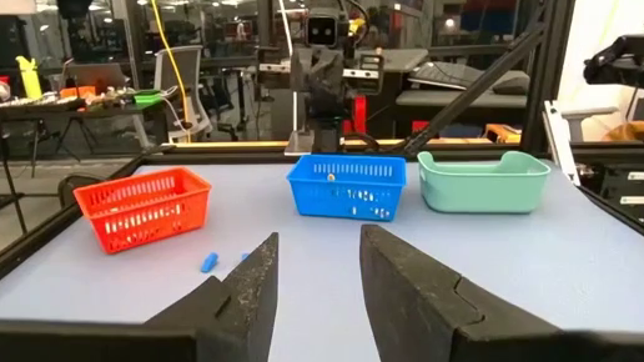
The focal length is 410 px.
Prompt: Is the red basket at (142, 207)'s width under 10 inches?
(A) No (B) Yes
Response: (B)

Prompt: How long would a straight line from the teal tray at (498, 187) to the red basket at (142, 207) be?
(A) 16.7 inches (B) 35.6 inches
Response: (A)

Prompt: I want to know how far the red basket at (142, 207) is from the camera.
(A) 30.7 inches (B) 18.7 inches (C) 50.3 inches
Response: (B)

